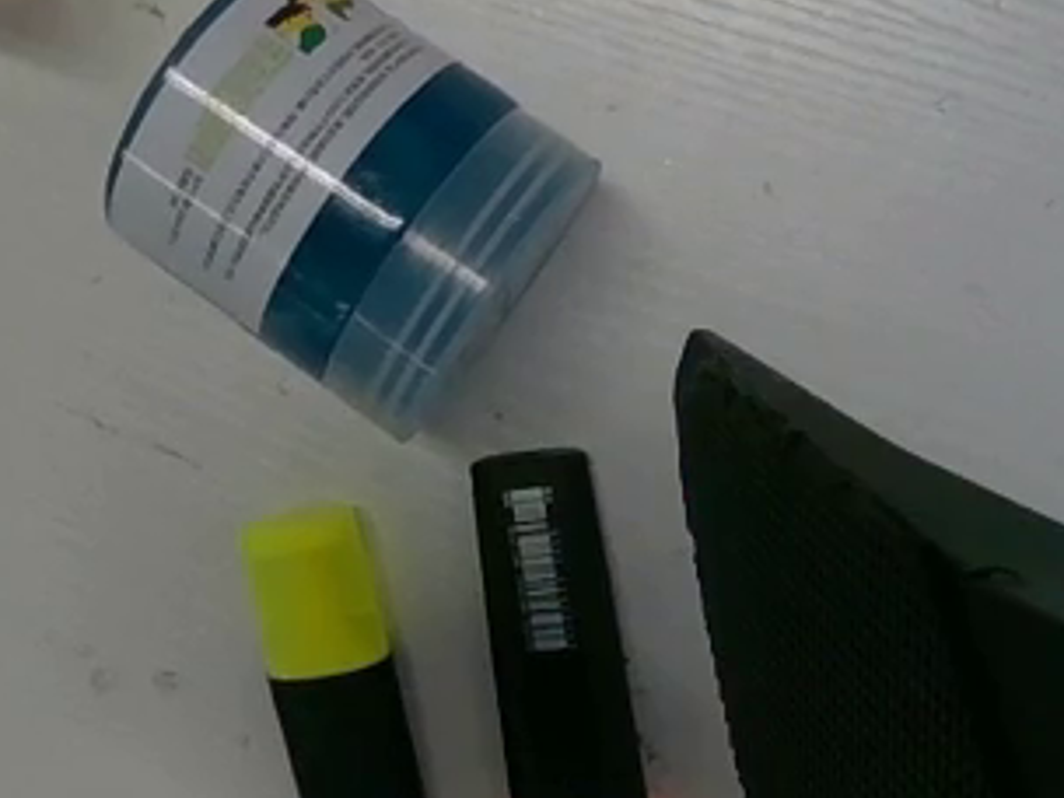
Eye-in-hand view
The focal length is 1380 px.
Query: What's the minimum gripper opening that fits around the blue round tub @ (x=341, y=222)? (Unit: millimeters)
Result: 72 millimeters.
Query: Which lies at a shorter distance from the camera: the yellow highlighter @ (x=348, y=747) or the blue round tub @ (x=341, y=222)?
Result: The blue round tub.
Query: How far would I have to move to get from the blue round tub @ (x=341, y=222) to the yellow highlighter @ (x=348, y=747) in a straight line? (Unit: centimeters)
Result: 12.2 centimeters.
